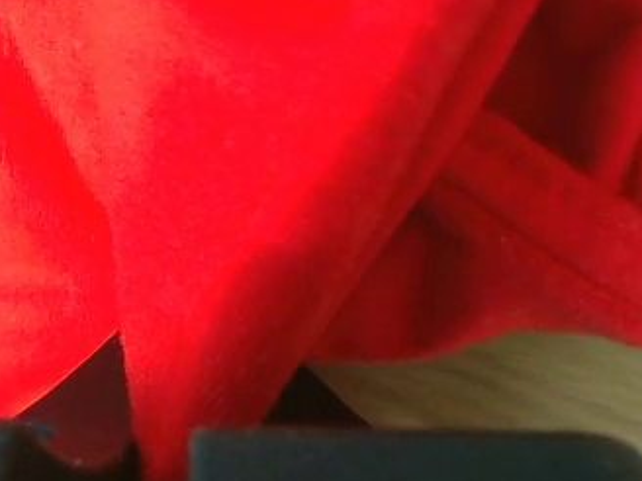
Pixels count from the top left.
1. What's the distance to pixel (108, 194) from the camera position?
13.3 cm
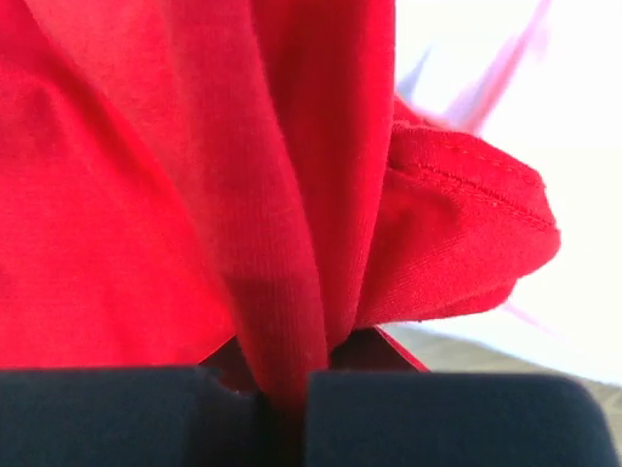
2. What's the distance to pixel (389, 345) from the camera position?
8.8 cm
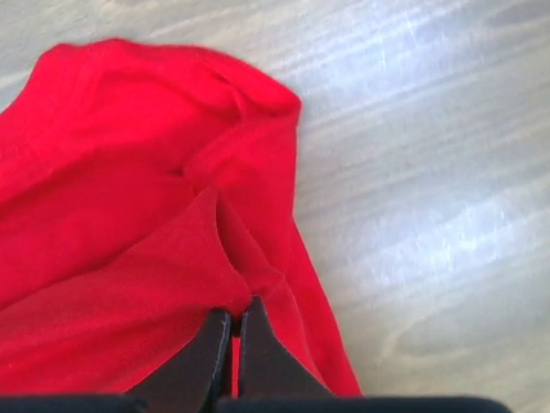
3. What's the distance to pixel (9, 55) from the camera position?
23.9 cm
